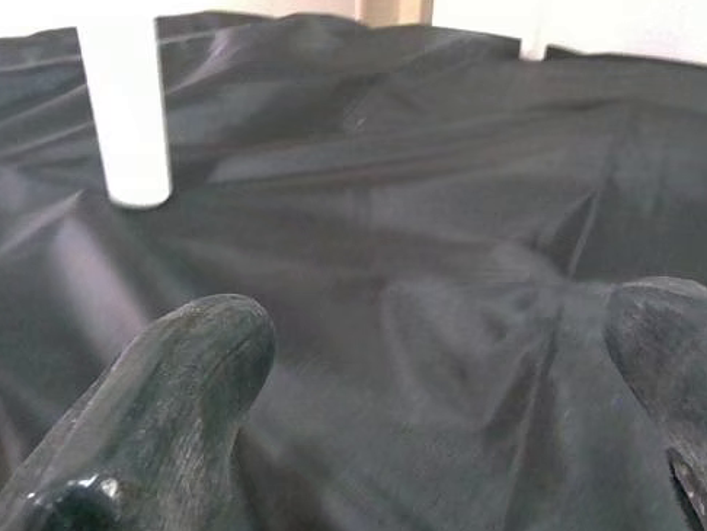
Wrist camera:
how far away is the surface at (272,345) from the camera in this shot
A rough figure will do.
4 inches
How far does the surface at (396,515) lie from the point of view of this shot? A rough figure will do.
5 inches
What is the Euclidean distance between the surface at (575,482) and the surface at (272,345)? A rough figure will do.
3 inches
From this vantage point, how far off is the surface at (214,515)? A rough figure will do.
3 inches
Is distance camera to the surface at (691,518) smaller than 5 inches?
yes
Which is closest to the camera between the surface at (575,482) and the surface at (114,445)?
the surface at (114,445)
